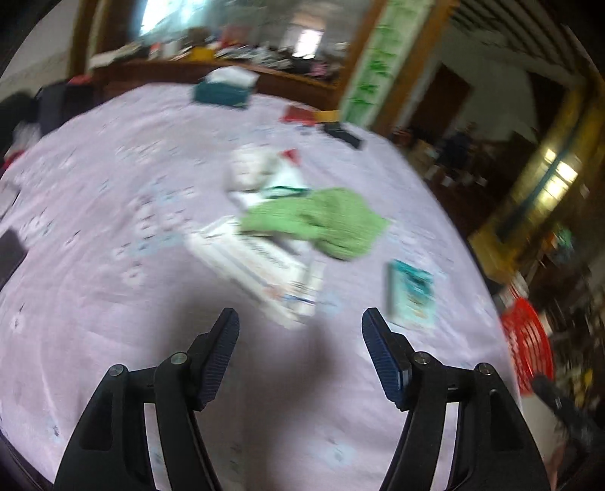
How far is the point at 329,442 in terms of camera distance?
0.398ft

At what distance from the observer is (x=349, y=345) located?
18.2cm

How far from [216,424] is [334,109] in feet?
3.379

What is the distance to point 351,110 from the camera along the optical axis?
3.134 ft

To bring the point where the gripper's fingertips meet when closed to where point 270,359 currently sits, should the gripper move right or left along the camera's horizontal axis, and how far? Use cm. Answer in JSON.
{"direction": "left", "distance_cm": 2.2}

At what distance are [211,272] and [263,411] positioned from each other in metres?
0.119

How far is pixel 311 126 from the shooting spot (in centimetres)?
52.7

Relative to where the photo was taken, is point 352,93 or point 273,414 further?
point 352,93

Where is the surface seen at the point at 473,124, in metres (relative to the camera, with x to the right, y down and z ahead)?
(2.235, -1.652, 2.050)

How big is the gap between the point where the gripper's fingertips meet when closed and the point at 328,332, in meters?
0.068

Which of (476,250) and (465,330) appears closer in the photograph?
(465,330)

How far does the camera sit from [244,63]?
0.666m

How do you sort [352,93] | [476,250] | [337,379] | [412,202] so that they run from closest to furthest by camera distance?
1. [337,379]
2. [412,202]
3. [352,93]
4. [476,250]

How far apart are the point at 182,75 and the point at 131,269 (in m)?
0.908

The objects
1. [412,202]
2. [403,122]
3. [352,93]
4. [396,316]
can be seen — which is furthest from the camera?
[403,122]

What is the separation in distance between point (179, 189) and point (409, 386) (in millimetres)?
279

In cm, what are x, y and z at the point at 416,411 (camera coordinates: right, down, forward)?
(3.3, 4.6, 4.9)

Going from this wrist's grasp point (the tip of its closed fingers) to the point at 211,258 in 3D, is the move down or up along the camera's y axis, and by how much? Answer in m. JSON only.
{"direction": "up", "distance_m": 0.028}

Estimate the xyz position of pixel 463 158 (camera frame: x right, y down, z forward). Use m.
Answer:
(2.071, -1.196, 2.272)

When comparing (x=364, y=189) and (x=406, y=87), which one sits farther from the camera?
(x=406, y=87)

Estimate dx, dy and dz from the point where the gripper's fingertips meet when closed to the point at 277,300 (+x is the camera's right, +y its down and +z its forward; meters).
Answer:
(-0.019, 0.006, 0.062)

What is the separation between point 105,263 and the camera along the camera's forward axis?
0.152m

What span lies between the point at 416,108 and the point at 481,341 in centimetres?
491.5

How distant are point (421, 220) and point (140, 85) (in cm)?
115.5

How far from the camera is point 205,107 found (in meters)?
0.442

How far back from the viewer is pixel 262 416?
0.410ft

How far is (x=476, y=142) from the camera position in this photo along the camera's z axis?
2093mm
